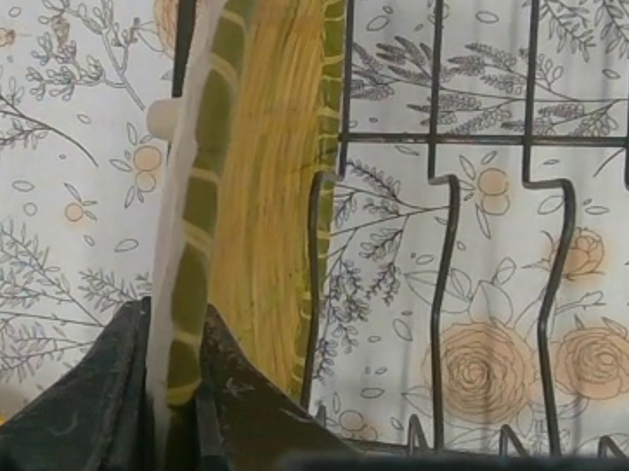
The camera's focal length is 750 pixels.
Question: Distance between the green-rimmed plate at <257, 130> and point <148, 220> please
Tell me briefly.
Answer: Roughly 0.16 metres in a straight line.

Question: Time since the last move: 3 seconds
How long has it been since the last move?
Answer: 3 seconds

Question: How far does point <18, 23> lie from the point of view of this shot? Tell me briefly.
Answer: Estimated at 0.32 metres.

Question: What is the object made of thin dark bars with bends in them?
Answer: It is a wire rack.

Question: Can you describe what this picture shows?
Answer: A dark gripper is at a yellow and green plate seen nearly edge-on, beside a dark wire rack on a white cloth printed with flowers and leaves.

